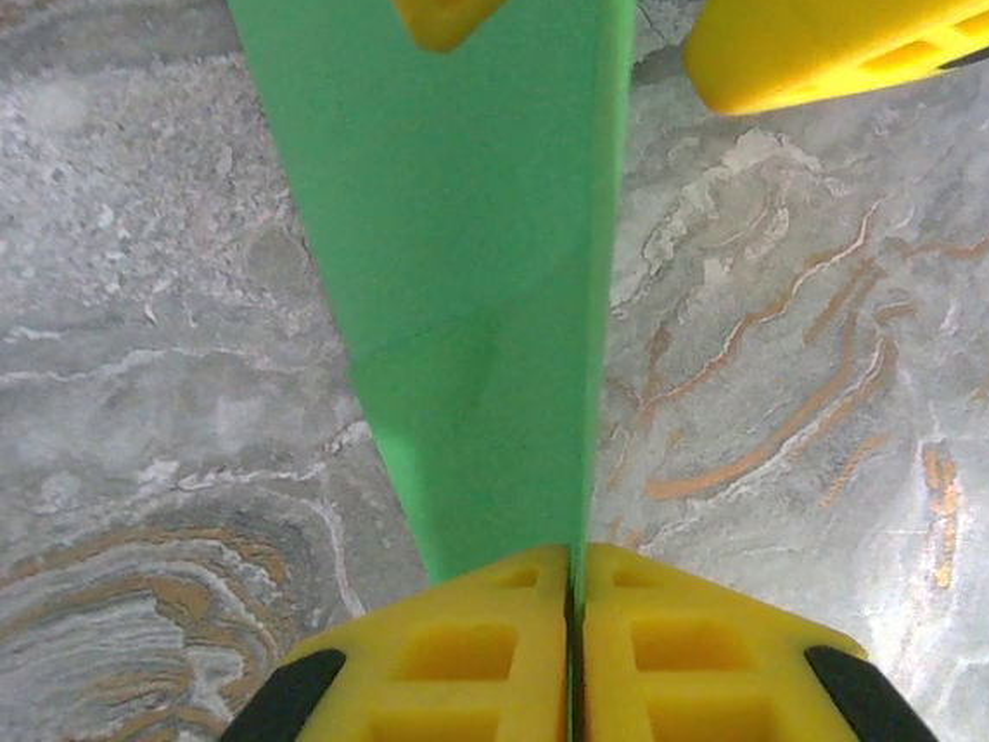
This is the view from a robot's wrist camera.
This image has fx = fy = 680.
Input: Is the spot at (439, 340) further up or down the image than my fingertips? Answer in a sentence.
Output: The spot at (439, 340) is further up in the image.
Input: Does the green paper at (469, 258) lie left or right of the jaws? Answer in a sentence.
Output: In the photo, the green paper at (469, 258) is found to the left of the gripper.
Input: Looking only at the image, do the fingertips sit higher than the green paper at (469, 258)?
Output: No.
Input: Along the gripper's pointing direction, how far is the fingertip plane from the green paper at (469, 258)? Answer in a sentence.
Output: Along the gripper's pointing direction, the green paper at (469, 258) lies ahead of the fingertips by 45 mm.
